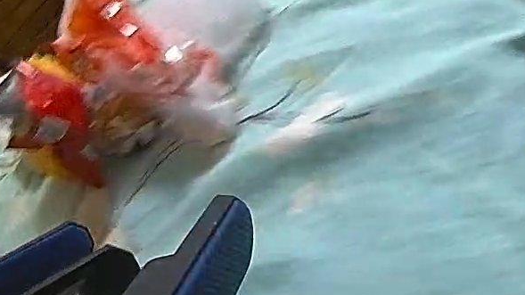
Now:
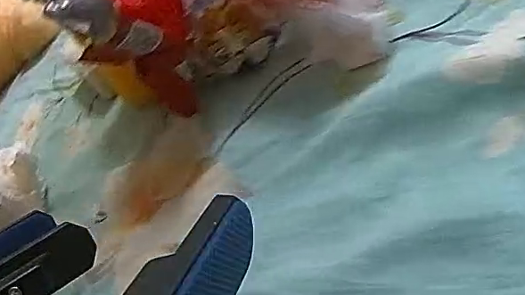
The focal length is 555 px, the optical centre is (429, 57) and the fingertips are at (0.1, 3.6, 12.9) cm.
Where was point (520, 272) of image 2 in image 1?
out of view
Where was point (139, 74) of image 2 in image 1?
[55, 157]
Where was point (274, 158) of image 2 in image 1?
[155, 219]
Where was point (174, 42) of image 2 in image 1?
[78, 130]
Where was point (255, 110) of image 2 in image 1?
[145, 181]
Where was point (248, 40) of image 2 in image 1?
[136, 125]
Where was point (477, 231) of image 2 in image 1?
[277, 272]
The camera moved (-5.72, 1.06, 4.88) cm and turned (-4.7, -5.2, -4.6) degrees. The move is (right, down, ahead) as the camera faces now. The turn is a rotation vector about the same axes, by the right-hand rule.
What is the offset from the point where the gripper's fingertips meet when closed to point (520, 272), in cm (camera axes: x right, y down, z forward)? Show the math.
In image 1: out of view, so can't triangulate
Depth ≈ 13.5 cm
Right of the camera ≈ 2.4 cm
Down from the camera ≈ 5.6 cm
From the fingertips = (right, down, depth) - fingertips = (2.4, 5.6, 13.5) - (0.1, 3.6, 12.9) = (2.3, 2.0, 0.6) cm
Would the fingertips close on that exact spot? no
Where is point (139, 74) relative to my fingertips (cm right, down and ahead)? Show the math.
In image 1: (55, 157)
Lens distortion: too large to triangulate
Depth ≈ 23.9 cm
Right of the camera ≈ -13.9 cm
Down from the camera ≈ 0.8 cm
From the fingertips = (right, down, depth) - fingertips = (-13.9, 0.8, 23.9) - (0.1, 3.6, 12.9) = (-14.0, -2.8, 11.0) cm
Would the fingertips close on that exact spot? no
